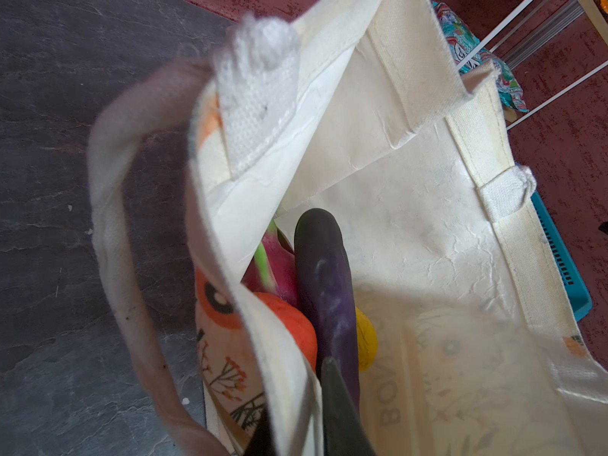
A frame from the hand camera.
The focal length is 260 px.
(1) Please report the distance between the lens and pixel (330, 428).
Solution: about 6.4 cm
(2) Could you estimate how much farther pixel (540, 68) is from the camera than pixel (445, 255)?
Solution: about 41.7 cm
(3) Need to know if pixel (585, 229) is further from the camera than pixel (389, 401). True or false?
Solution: true
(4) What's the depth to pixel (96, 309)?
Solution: about 24.1 cm
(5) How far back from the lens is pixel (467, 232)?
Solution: about 22.9 cm
